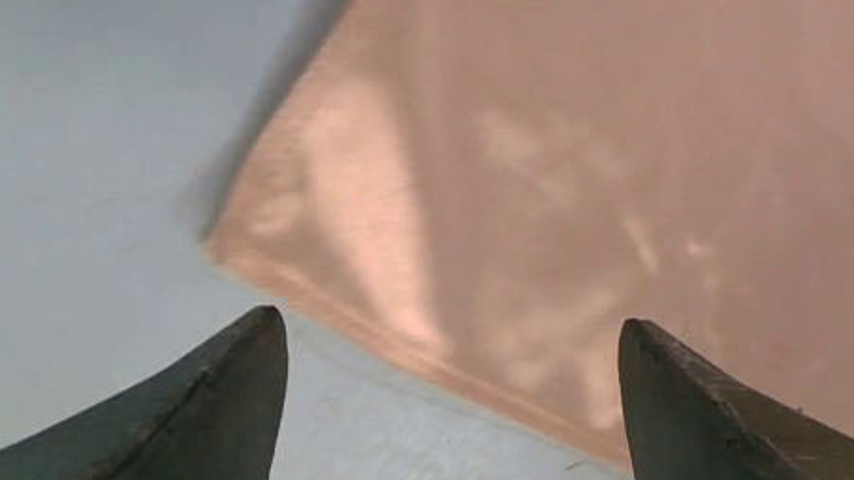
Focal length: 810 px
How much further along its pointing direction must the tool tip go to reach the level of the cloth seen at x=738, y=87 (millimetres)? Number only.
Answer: 108
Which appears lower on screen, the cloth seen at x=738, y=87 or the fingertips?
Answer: the fingertips
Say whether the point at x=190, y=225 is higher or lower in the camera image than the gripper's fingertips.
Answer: higher
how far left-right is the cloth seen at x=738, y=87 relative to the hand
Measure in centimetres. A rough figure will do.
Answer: right: 9
